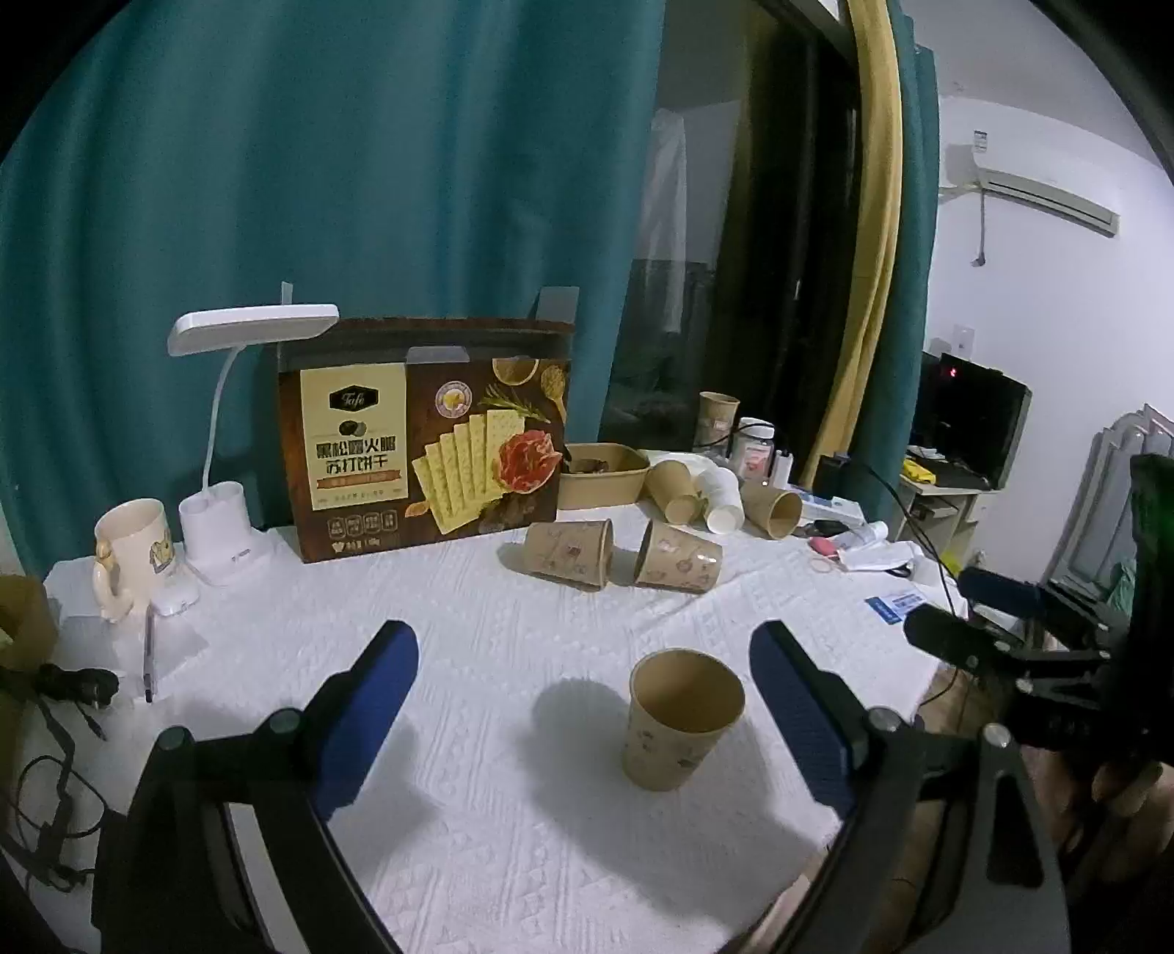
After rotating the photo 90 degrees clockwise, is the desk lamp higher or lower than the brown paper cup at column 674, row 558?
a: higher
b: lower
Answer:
a: higher
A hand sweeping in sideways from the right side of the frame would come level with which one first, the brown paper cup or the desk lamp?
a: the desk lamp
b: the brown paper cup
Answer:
b: the brown paper cup
